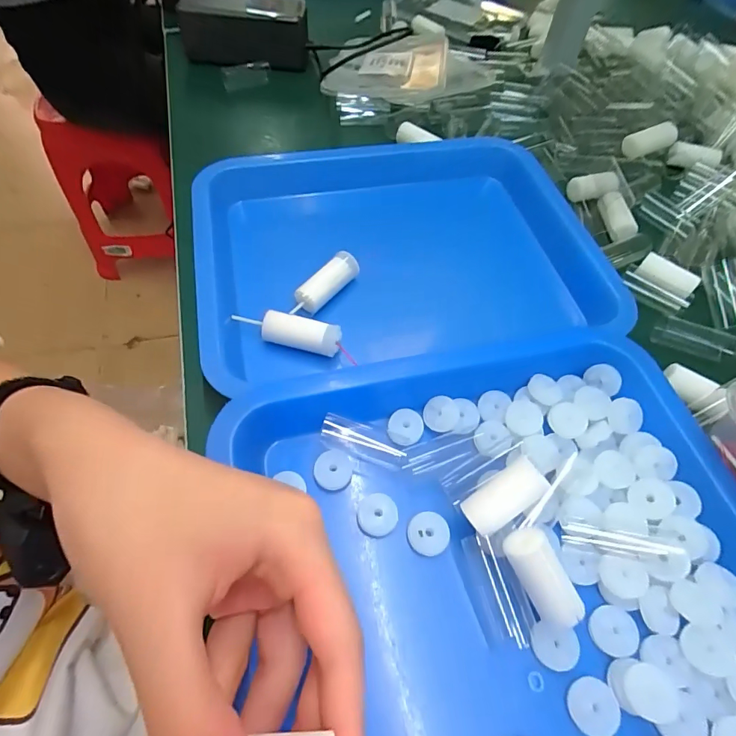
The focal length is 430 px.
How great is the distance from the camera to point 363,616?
22.0 centimetres

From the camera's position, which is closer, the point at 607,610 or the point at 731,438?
the point at 607,610

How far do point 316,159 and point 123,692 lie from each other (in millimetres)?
416

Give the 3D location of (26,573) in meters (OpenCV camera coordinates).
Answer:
(-0.173, 0.104, 0.220)

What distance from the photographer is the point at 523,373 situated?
0.888 ft

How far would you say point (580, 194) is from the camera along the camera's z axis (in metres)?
0.387

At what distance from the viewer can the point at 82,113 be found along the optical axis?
2.881ft

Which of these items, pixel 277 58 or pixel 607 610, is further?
pixel 277 58

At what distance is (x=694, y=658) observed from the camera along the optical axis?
0.199 meters

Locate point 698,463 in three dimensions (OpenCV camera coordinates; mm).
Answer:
(181, 52, 237)

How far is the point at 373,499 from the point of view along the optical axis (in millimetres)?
230

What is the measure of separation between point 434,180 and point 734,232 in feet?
0.823

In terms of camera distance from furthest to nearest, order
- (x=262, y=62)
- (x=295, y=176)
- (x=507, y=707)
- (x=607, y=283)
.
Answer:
(x=262, y=62) > (x=295, y=176) > (x=607, y=283) > (x=507, y=707)

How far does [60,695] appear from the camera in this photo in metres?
0.266

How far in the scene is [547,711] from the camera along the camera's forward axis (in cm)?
19.2

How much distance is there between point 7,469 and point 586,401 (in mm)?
314

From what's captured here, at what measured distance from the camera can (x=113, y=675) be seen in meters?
0.299

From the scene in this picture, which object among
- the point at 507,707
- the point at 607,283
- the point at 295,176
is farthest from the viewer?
the point at 295,176

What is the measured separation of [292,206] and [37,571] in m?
0.306

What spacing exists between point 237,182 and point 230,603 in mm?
304

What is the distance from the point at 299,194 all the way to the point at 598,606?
353 millimetres

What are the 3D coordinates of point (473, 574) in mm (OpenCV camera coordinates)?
(53, 104, 219)

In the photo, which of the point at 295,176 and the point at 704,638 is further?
the point at 295,176
